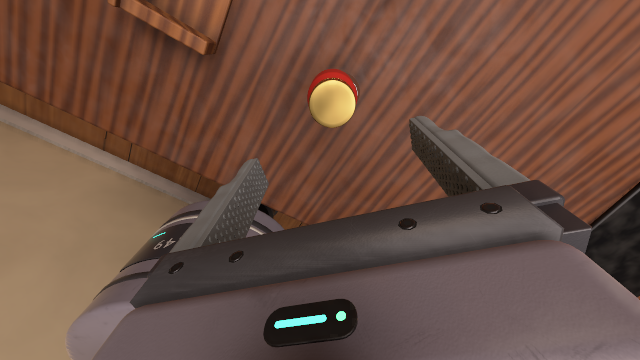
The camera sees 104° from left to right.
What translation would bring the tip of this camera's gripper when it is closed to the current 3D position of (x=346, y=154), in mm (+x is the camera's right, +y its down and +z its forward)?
(39, -28, 283)

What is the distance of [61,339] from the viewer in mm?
762

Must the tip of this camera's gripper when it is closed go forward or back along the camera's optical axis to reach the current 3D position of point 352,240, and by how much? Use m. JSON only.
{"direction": "back", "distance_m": 0.117}

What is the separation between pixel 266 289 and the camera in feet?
0.197

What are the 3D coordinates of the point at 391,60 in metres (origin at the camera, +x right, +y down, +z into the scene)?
(0.111, -0.186, 0.390)

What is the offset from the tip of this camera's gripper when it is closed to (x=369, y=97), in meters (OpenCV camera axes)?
(0.072, -0.118, 0.233)

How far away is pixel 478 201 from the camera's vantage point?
6.7 centimetres

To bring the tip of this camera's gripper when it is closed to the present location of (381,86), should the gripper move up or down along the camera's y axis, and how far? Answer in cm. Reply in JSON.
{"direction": "up", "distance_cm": 13.3}

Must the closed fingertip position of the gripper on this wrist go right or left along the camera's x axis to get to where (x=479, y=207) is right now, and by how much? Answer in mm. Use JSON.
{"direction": "right", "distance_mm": 31}

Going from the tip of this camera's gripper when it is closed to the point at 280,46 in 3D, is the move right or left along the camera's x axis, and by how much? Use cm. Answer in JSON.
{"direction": "left", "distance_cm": 7.1}

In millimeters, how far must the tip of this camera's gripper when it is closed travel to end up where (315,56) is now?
271

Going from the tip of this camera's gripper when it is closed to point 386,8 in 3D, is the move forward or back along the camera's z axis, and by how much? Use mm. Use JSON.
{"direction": "forward", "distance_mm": 174}

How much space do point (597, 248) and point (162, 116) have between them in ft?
3.001

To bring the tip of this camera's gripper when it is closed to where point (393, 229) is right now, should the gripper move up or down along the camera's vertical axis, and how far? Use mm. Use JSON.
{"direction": "down", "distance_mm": 32}

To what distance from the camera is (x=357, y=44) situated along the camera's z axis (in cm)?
38.1

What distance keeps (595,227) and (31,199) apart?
5.956 feet

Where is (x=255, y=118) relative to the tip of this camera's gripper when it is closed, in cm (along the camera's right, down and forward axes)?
(-12.4, -8.9, 25.7)

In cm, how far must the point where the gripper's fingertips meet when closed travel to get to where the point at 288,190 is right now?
33.6

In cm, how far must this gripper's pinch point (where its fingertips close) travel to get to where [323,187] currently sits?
32.1

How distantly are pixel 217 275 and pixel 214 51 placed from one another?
0.410 m
